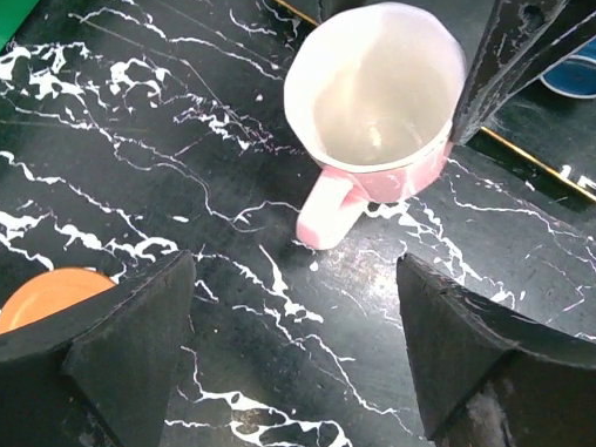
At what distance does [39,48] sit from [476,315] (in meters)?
0.356

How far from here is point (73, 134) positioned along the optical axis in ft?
1.039

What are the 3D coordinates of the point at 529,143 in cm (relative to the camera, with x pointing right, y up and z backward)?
(16.6, 5.7, -32.3)

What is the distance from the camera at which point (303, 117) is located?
0.214 metres

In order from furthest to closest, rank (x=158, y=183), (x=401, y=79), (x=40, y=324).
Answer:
(x=158, y=183) → (x=401, y=79) → (x=40, y=324)

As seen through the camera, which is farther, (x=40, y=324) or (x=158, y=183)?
(x=158, y=183)

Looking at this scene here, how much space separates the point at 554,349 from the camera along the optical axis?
72mm

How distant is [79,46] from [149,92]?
0.065 m

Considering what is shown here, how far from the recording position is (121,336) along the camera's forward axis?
0.094 m

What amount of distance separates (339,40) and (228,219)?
0.466ft

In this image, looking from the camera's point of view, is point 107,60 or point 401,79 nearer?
point 401,79

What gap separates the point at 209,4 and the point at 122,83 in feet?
0.291

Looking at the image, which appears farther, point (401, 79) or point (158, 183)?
point (158, 183)

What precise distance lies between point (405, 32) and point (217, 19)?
175 mm

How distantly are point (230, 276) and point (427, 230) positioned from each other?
13.7cm

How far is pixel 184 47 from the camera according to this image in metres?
0.330

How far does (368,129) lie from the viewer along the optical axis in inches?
9.59

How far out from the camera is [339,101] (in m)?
0.239

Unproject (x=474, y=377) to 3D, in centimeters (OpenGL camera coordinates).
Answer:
(3.2, -2.8, -8.4)

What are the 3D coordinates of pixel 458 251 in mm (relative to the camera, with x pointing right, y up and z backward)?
(109, -19, -312)

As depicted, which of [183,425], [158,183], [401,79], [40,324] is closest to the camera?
[40,324]

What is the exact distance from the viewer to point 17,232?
0.998 ft

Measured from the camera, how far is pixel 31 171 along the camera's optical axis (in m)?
0.311
